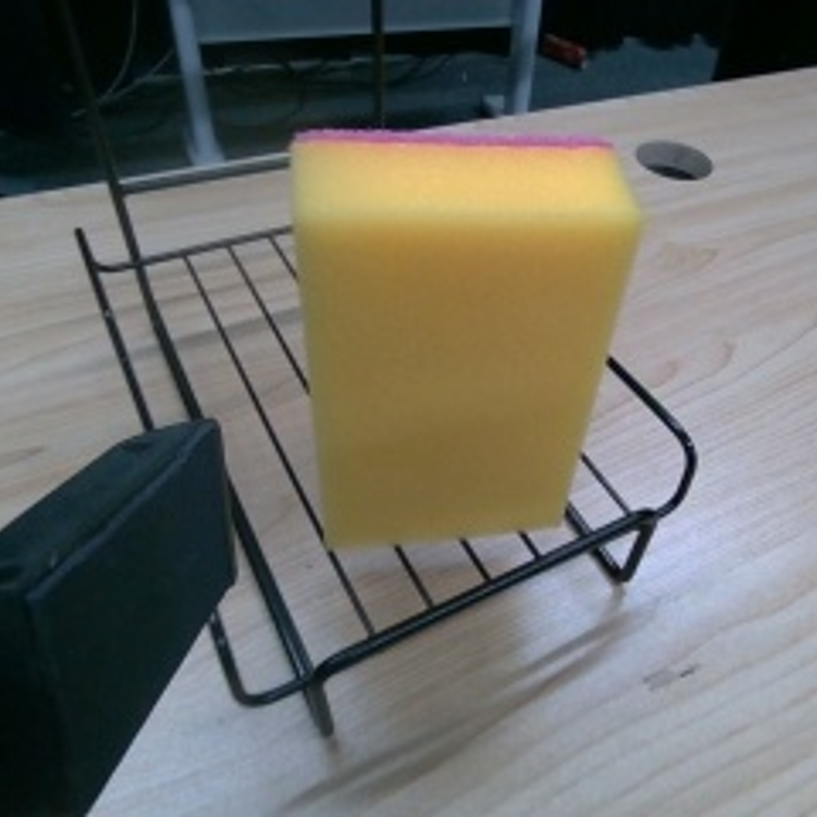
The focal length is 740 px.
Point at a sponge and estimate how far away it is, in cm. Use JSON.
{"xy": [468, 233], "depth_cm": 14.5}
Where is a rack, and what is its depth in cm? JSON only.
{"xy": [195, 301], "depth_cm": 32.7}
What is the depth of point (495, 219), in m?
0.145
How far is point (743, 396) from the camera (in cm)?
32.2
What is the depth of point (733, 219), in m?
0.421
